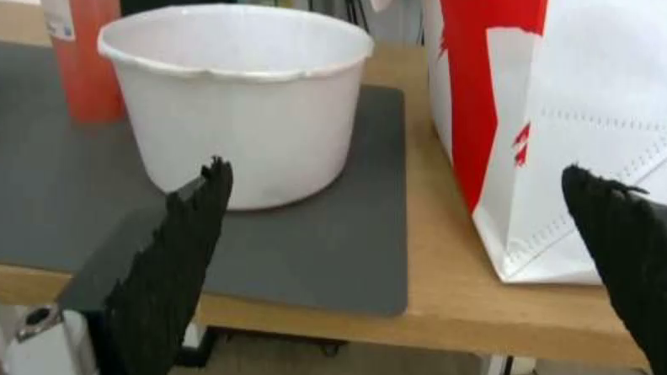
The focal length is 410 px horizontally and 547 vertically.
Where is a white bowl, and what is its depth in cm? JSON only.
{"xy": [239, 83], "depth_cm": 27.9}
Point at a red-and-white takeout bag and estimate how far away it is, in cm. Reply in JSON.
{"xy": [599, 2], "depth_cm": 24.1}
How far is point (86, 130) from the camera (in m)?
0.423
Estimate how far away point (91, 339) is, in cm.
7.1
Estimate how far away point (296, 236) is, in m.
0.326
